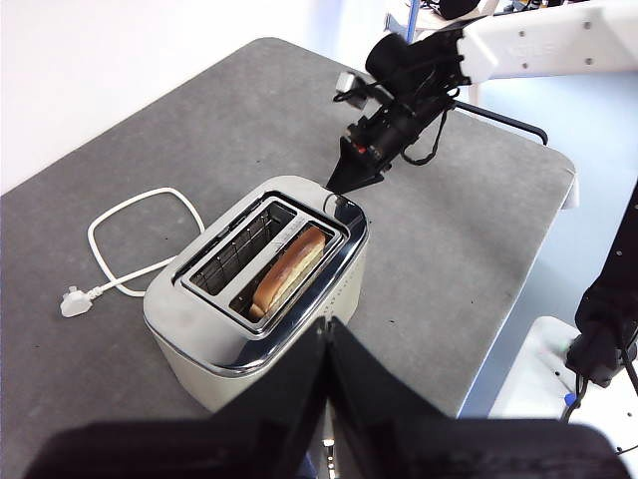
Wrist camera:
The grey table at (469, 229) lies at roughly 0.755 m from the camera.
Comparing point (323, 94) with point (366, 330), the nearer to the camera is point (366, 330).
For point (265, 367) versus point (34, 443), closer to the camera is point (265, 367).
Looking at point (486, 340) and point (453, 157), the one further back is point (453, 157).
